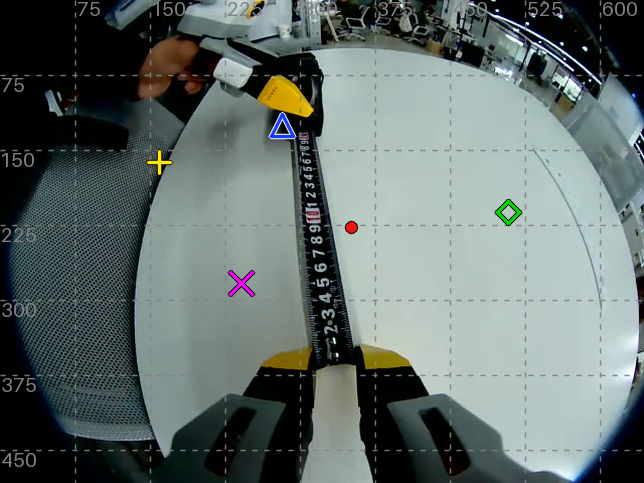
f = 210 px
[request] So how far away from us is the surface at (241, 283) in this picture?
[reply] 148 mm
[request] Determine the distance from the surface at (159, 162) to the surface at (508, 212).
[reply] 456 mm
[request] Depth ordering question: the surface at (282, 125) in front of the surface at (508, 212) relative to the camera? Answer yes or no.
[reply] no
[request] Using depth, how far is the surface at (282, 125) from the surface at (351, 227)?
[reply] 160 mm
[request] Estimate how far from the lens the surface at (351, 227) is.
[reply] 162 mm
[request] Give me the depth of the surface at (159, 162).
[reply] 224 mm
